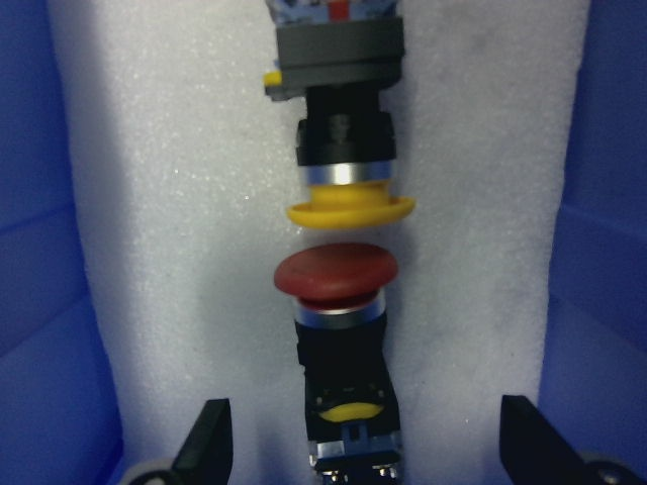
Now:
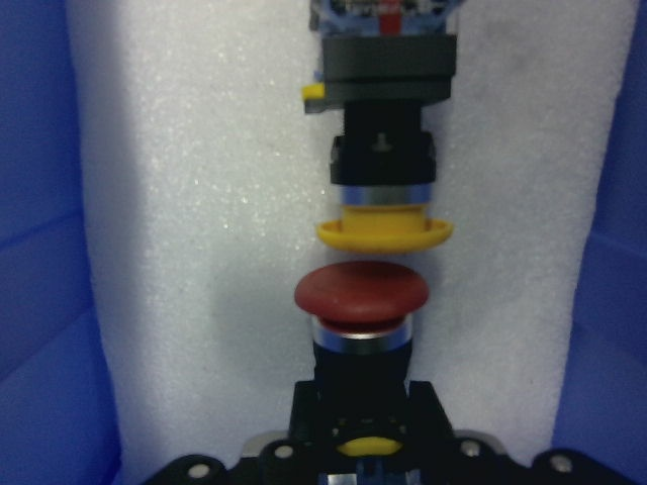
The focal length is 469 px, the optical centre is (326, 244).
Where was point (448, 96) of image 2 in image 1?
[400, 76]
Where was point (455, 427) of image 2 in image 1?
[439, 401]
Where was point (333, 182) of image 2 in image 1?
[299, 164]
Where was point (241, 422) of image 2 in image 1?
[232, 400]
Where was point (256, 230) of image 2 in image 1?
[235, 216]
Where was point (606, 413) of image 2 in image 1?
[581, 380]
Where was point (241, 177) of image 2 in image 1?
[218, 165]
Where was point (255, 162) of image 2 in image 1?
[230, 150]
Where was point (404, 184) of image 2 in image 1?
[363, 162]
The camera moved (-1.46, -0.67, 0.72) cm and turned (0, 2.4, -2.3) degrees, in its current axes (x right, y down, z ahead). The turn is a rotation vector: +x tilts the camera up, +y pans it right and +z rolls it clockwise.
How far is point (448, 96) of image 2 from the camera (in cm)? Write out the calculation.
Match in image 1: (400, 76)
Lens distortion: small
With the camera's turn undone = (400, 76) rotated by (0, -2.4, 2.3) degrees = (387, 80)
Shift in x = 387 - 448 = -61 px
Pixels from centre = 387 - 326 = 61 px
Depth = (focal length * move right - pixels from centre * move ahead) / shift = (469 * (-1.46) - 61 * 0.72) / (-61) = (-684.74 - 43.92) / (-61) = -728.66 / (-61) = 11.9 cm
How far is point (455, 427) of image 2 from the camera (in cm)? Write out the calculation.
Match in image 1: (439, 401)
Lens distortion: small
With the camera's turn undone = (439, 401) rotated by (0, -2.4, 2.3) degrees = (412, 404)
Shift in x = 412 - 455 = -43 px
Pixels from centre = 412 - 326 = 86 px
Depth = (focal length * move right - pixels from centre * move ahead) / shift = (469 * (-1.46) - 86 * 0.72) / (-43) = (-684.74 - 61.92) / (-43) = -746.66 / (-43) = 17.4 cm
